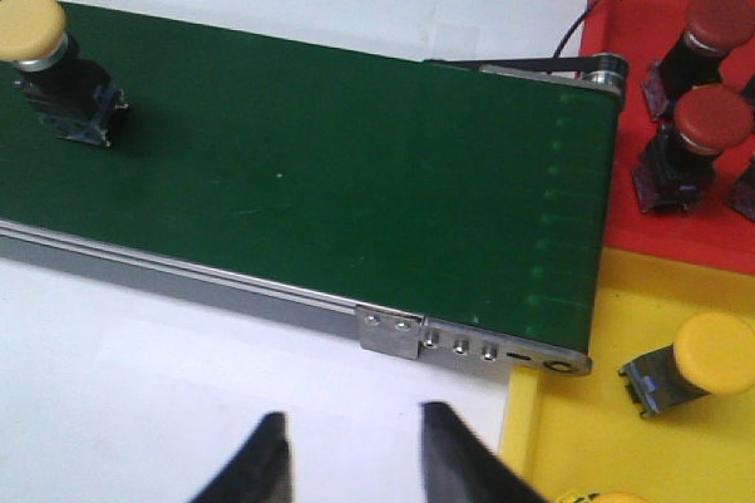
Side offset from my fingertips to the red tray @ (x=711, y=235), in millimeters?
213 millimeters right

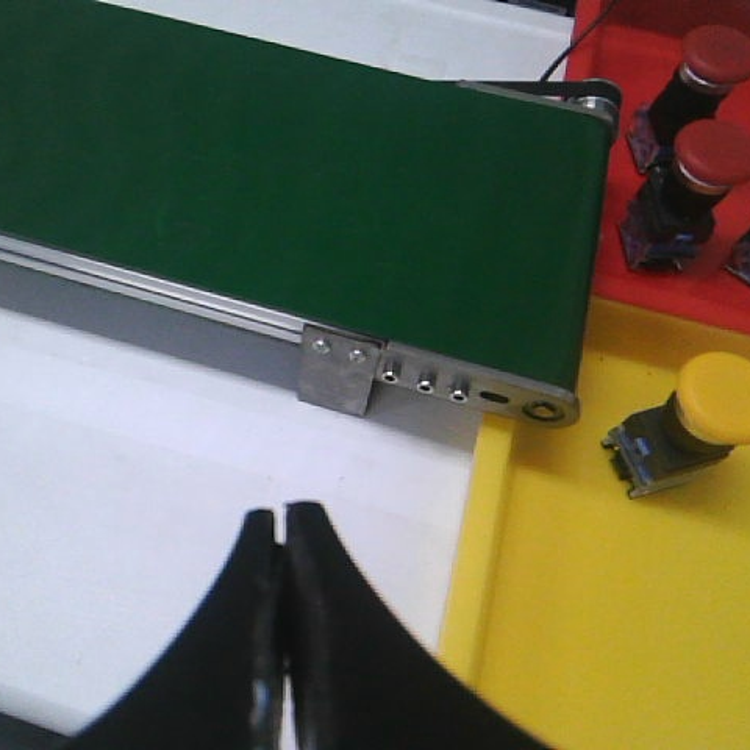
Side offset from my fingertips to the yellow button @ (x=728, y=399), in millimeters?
165 millimeters right

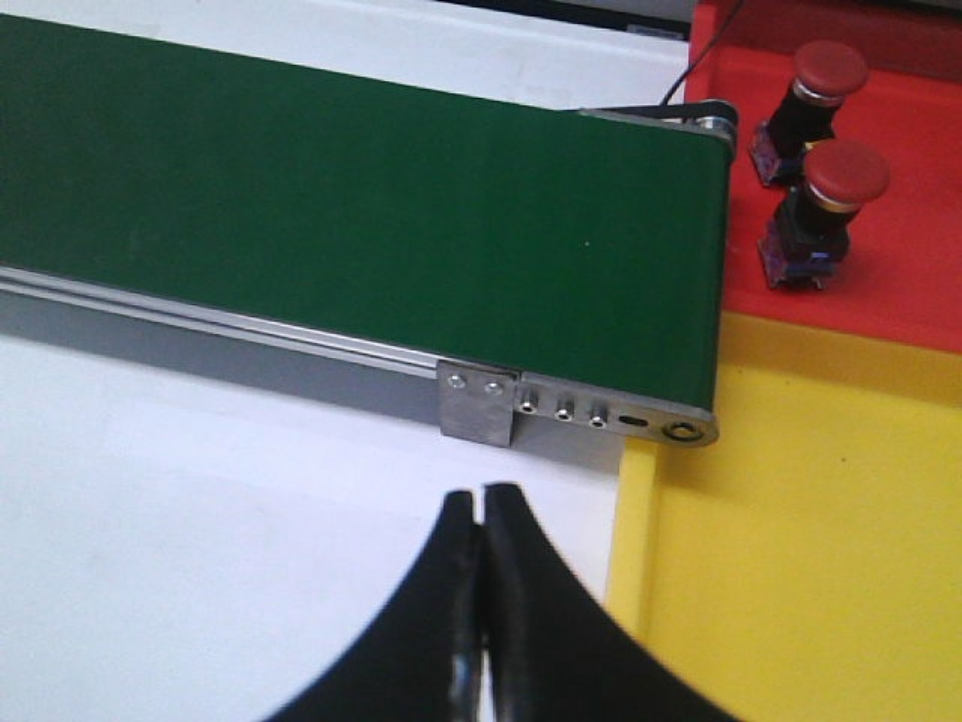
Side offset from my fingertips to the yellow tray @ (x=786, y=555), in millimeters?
132 millimeters right

